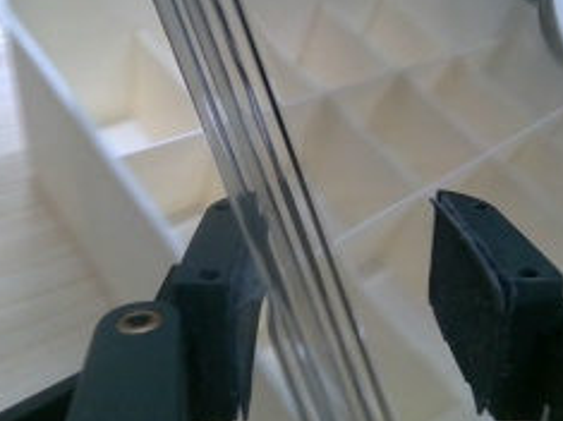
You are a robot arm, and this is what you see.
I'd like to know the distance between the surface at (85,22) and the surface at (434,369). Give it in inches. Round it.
roughly 7 inches

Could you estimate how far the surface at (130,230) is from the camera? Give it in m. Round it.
roughly 0.14 meters

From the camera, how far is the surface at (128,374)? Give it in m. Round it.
roughly 0.06 meters

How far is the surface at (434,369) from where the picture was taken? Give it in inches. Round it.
roughly 6 inches

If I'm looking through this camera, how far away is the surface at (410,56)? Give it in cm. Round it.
roughly 32 centimeters

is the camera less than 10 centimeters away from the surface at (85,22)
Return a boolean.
false

